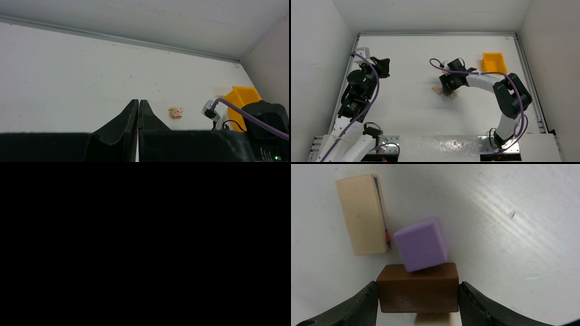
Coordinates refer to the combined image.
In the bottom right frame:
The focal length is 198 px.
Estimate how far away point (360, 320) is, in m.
0.099
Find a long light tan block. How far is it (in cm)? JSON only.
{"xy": [361, 216], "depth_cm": 14.9}
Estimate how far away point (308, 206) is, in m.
0.168
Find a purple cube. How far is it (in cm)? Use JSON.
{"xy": [421, 244], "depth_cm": 13.3}
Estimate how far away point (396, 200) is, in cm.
15.5
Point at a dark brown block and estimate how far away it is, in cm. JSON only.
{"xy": [418, 291], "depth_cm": 14.0}
